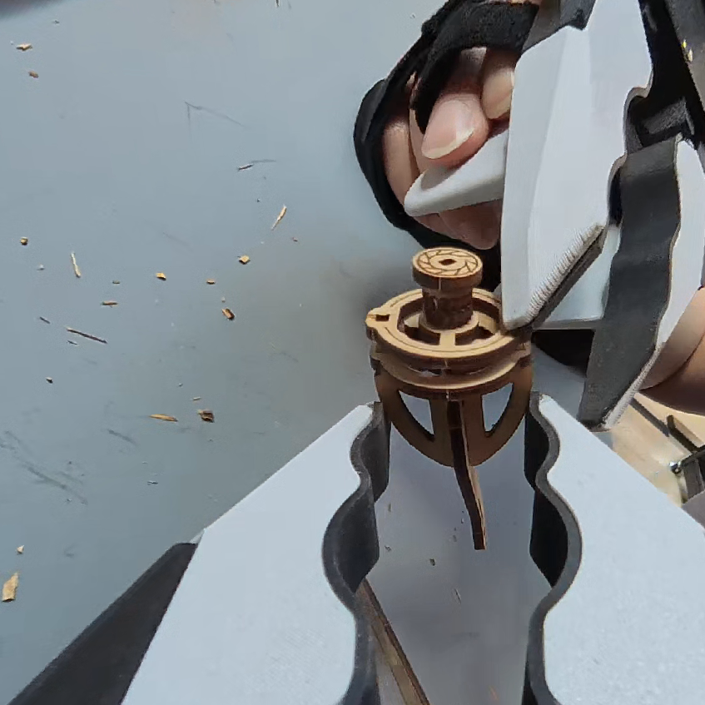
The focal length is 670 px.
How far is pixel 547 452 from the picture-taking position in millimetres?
112

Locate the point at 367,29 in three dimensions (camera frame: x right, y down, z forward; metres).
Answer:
(0.015, -0.186, 0.445)

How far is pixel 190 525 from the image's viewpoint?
17.7 cm

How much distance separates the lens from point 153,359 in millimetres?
201

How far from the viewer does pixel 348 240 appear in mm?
303

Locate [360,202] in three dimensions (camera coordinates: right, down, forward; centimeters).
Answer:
(0.8, -6.4, 32.8)

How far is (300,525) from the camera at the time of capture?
0.097 meters

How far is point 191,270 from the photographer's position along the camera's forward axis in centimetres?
23.2

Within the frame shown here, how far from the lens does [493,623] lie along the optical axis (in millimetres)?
225

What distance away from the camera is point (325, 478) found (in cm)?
10.7

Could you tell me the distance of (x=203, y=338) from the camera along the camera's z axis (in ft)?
0.715
